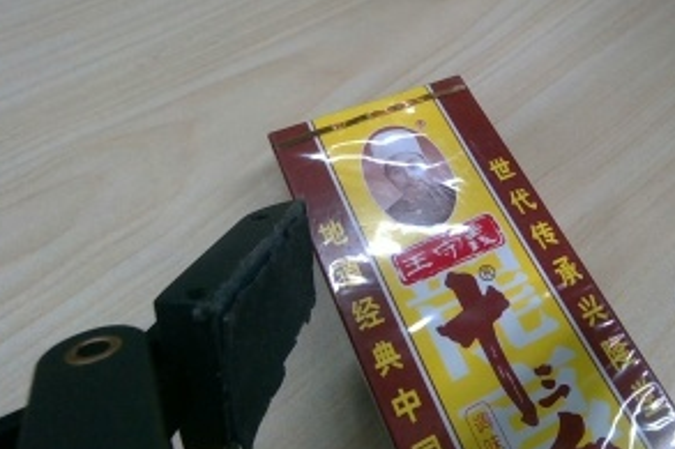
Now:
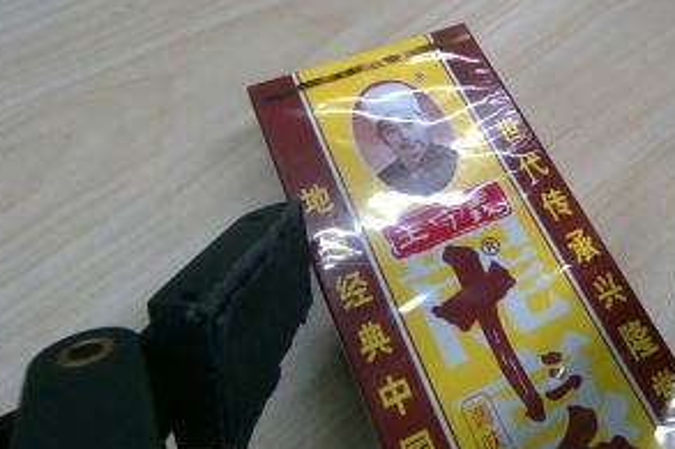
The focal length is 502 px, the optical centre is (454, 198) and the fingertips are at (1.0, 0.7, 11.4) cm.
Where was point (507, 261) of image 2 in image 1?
[502, 285]
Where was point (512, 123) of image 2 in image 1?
[503, 163]
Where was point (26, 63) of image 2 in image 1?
[60, 111]
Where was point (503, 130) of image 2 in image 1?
[495, 169]
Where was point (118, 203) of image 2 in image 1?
[147, 238]
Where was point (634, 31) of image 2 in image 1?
[610, 77]
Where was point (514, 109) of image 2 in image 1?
[505, 150]
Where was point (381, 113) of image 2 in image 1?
[387, 157]
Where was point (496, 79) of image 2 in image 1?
[487, 124]
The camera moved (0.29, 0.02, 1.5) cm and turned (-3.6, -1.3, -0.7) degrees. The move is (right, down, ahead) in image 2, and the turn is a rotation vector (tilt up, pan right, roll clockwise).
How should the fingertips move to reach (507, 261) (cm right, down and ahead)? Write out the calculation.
In image 1: (502, 285)
Lens distortion: small
Without the rotation = (502, 285) rotated by (3.6, 1.3, 0.7) degrees = (512, 254)
Shift in y = 254 − 261 = -7 px, too small to triangulate
Estimated depth ≈ 10.6 cm
Right of the camera = (x − centre x) × depth / focal length = (507 − 454) × 10.6 / 502 = 1.1 cm
Down from the camera = (y − centre y) × depth / focal length = (261 − 198) × 10.6 / 502 = 1.3 cm
From the fingertips = (right, down, depth) − fingertips = (1.1, 1.3, 10.6) − (1.0, 0.7, 11.4) = (0.1, 0.6, -0.8) cm
Would the fingertips close on that exact spot? yes
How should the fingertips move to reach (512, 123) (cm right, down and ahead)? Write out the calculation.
In image 1: (503, 163)
Lens distortion: small
Without the rotation = (503, 163) rotated by (3.6, 1.3, 0.7) degrees = (516, 132)
Shift in y = 132 − 123 = 9 px, too small to triangulate
Estimated depth ≈ 12.1 cm
Right of the camera = (x − centre x) × depth / focal length = (512 − 454) × 12.1 / 502 = 1.4 cm
Down from the camera = (y − centre y) × depth / focal length = (123 − 198) × 12.1 / 502 = -1.8 cm
From the fingertips = (right, down, depth) − fingertips = (1.4, -1.8, 12.1) − (1.0, 0.7, 11.4) = (0.4, -2.5, 0.7) cm
Would the fingertips close on that exact spot? no
